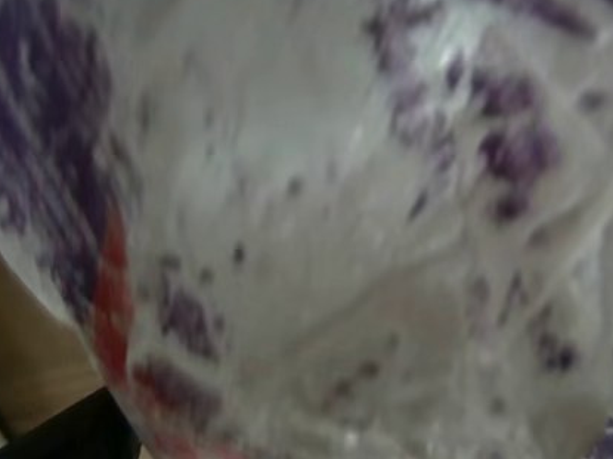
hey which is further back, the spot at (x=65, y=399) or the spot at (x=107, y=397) the spot at (x=65, y=399)
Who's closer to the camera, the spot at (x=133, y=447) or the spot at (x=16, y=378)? the spot at (x=133, y=447)
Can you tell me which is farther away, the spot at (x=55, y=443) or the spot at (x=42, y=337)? the spot at (x=42, y=337)
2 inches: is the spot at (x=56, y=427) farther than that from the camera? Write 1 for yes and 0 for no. 1
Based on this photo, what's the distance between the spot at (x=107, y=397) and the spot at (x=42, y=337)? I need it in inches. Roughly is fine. about 4 inches
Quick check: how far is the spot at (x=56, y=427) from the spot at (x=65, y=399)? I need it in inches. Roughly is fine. about 5 inches
